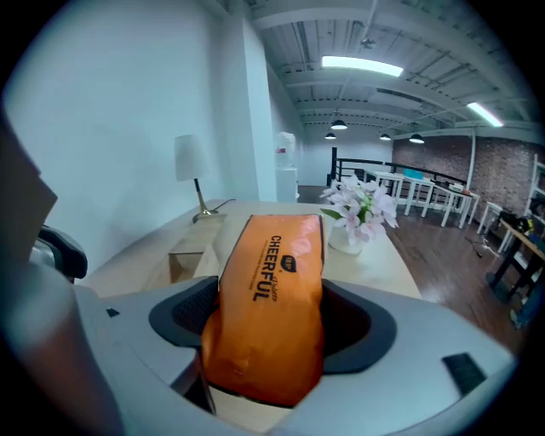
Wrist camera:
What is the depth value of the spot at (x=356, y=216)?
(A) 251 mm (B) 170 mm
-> A
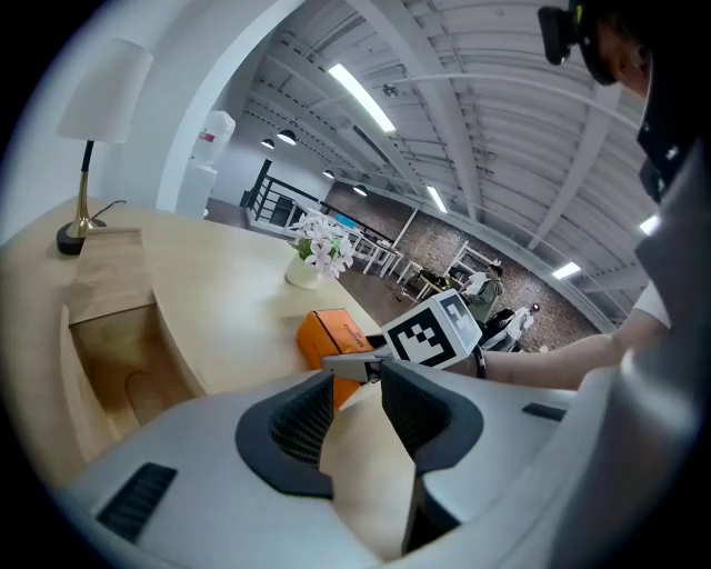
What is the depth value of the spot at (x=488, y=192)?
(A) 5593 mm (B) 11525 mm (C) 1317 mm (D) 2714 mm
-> D
